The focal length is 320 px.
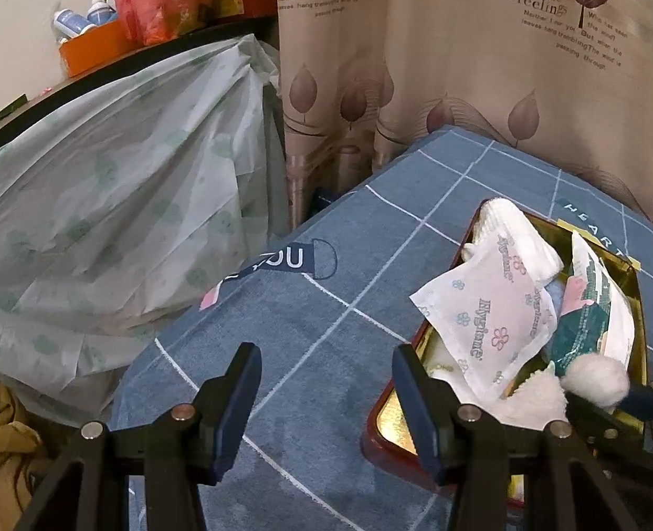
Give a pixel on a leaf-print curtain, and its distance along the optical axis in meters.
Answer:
(489,59), 0.380 meters

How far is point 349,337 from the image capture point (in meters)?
0.231

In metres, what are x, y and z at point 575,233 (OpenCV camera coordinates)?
(0.208, -0.026, 0.210)

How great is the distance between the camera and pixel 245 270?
271 mm

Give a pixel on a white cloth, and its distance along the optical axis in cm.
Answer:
[515,227], 21.8 cm

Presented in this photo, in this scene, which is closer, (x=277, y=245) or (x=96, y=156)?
(x=277, y=245)

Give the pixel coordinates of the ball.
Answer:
(597, 379)

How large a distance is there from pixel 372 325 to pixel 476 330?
88 mm

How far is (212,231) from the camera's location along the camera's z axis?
61.9 centimetres

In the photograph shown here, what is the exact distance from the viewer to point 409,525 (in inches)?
5.35

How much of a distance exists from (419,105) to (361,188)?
291mm

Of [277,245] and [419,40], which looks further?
[419,40]

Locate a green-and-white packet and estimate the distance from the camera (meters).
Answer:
[589, 316], 0.158 meters

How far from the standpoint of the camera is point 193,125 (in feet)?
1.735

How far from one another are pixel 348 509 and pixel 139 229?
23.64 inches

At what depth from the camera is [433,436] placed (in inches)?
2.71

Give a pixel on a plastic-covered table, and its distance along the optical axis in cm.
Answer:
(95, 195), 45.0 cm

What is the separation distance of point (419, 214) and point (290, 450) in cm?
25.1

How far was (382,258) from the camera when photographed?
283mm

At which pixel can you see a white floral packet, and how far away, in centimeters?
(489, 316), 16.7 centimeters

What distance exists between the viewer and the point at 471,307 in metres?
0.170

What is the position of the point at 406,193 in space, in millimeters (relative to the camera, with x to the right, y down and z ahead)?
(88, -79, 342)

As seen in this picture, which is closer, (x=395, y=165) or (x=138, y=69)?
(x=395, y=165)
